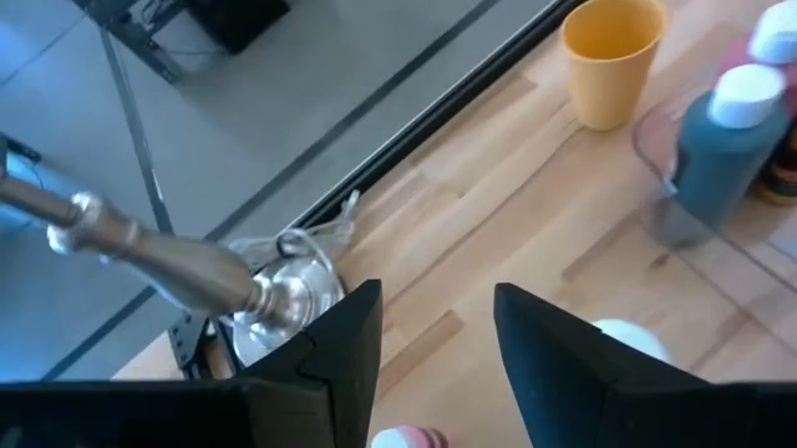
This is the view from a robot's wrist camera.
From the end effector fingertips to the white cap at (751, 86) it is 22.3 cm.
Relative to where the gripper currently aims, the pink paint bottle at (767, 49) lies 19.6 cm to the right and 7.3 cm up.
The pink paint bottle at (767, 49) is at a depth of 22.6 cm.
